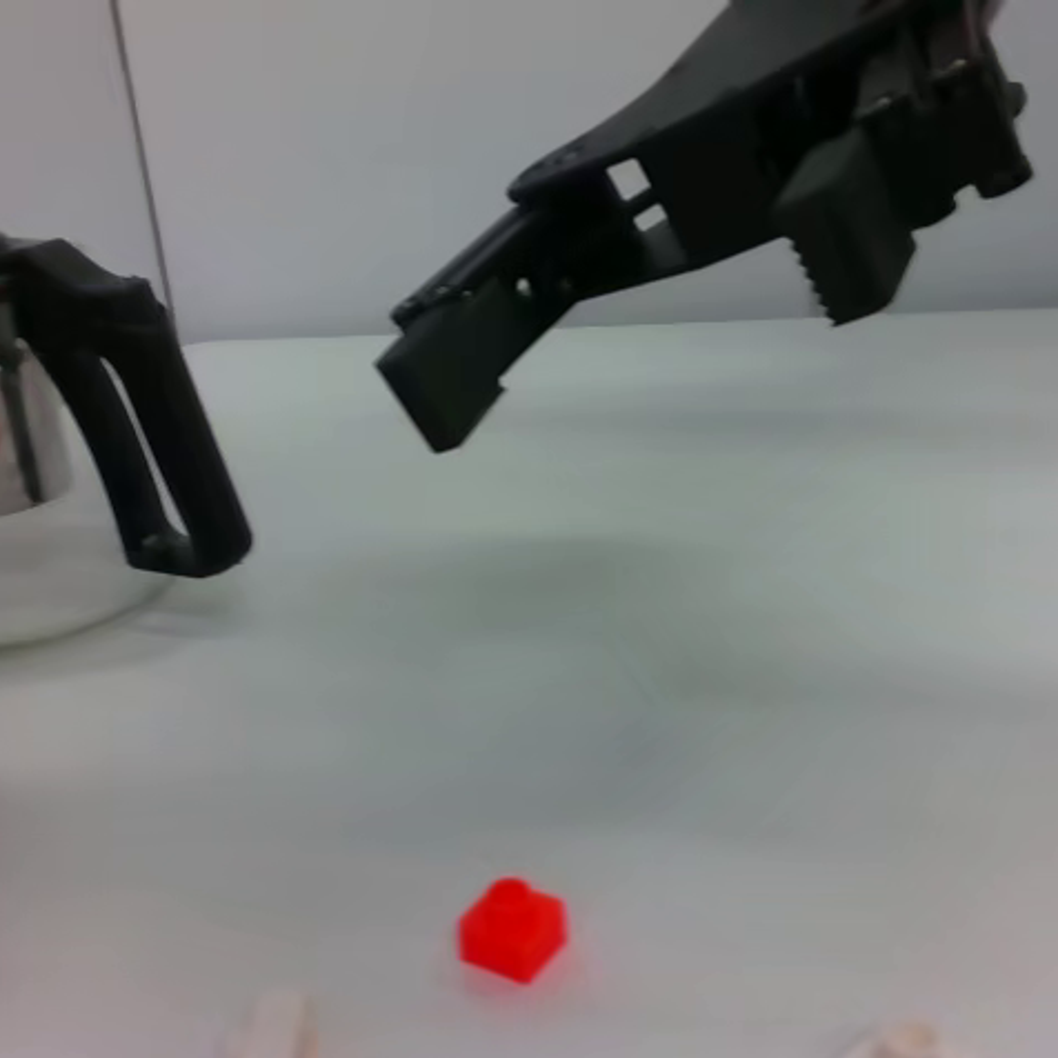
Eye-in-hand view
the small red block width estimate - 2.0 centimetres.
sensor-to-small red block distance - 26.1 centimetres.
